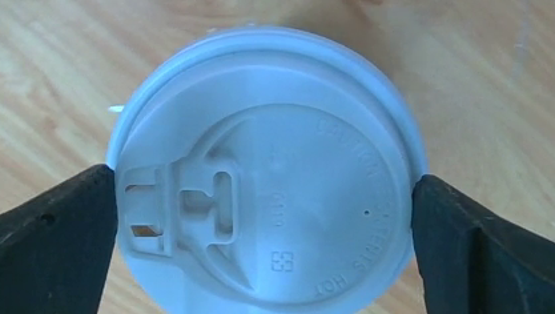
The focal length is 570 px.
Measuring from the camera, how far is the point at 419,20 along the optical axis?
0.758 ft

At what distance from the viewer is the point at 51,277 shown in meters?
0.109

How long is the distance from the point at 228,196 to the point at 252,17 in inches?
4.39

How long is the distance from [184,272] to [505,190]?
16.7 centimetres

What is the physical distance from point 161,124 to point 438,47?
0.141 m

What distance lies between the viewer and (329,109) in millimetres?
137

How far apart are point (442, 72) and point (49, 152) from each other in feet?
0.582

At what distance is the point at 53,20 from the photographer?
0.779 feet

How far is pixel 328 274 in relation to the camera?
0.148 metres

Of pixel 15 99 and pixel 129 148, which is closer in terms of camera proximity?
pixel 129 148

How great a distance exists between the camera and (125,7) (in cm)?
23.4

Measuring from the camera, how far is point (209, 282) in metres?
0.151

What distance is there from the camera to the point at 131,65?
24.3 centimetres

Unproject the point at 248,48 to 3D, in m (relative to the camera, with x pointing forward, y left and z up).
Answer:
(0.140, 0.007, 0.027)

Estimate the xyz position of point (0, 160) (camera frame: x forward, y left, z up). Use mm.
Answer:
(262, 126, -1)

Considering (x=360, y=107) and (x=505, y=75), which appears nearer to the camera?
(x=360, y=107)

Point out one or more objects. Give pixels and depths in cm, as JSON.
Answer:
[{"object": "lid", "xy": [266, 129], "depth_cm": 14.0}]

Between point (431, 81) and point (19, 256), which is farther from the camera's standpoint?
point (431, 81)
